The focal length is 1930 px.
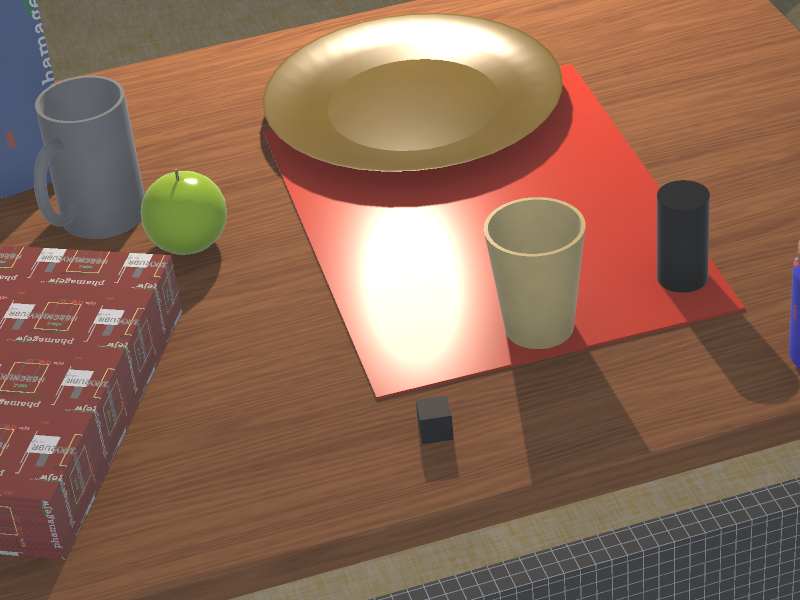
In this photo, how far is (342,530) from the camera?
4.265ft

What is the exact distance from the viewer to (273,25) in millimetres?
3088

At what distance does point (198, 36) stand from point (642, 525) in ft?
7.162

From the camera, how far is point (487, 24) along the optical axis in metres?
1.781

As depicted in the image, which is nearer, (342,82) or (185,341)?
(185,341)

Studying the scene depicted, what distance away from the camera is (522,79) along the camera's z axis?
171.6cm

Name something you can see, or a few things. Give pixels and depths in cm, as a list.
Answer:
- cylinder (683,236): 143.9 cm
- plate (412,92): 172.7 cm

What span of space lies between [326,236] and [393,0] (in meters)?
1.613

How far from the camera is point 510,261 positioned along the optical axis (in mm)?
1377

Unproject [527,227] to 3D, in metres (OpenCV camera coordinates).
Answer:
(0.094, -0.054, 1.433)

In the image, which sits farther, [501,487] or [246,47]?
[246,47]

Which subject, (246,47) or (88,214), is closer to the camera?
(88,214)

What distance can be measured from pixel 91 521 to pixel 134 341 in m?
0.145

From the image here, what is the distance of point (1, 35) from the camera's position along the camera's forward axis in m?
1.574

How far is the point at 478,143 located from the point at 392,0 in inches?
60.08

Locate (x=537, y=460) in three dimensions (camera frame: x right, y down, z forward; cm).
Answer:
(9.5, 11.1, 133.9)

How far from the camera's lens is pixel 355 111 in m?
1.709

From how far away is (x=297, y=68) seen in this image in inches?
68.96
